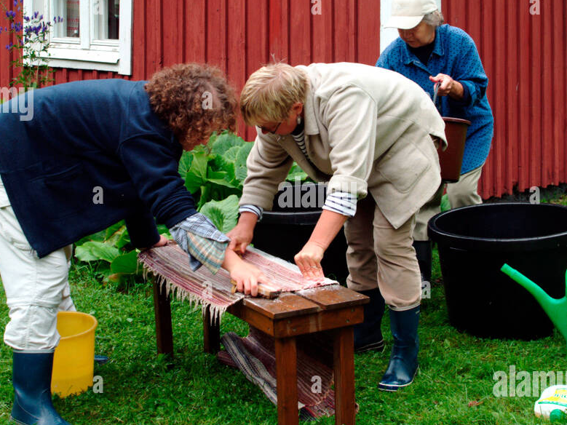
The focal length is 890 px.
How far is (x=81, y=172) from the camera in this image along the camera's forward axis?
3.40m

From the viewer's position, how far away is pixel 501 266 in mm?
4345

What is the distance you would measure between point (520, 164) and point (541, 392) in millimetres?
4108

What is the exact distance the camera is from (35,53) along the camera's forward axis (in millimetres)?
8214

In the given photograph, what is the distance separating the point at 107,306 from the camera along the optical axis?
5197mm

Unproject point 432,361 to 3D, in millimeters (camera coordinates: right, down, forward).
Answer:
(695, 693, 4124)

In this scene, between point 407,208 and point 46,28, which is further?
point 46,28

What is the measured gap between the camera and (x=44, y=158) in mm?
3365

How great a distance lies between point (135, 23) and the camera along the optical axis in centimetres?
788

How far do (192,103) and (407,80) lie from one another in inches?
40.7

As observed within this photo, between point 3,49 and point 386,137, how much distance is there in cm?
658

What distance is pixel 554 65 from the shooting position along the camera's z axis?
7.79 metres

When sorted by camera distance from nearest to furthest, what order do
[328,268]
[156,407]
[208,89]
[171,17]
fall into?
[208,89] → [156,407] → [328,268] → [171,17]

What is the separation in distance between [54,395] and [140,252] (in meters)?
0.73

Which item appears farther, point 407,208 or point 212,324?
point 212,324

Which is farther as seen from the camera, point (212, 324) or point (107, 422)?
point (212, 324)

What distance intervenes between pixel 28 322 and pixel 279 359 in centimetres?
96

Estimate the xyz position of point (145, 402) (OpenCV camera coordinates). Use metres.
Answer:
(-0.59, 0.81, 3.81)

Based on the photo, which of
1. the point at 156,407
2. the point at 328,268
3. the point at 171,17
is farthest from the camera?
the point at 171,17

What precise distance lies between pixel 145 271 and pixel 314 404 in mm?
1067

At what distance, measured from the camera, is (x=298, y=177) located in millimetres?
5631

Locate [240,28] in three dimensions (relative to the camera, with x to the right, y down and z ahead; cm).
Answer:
(-34, -146, 716)

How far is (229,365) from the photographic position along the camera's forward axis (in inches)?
165
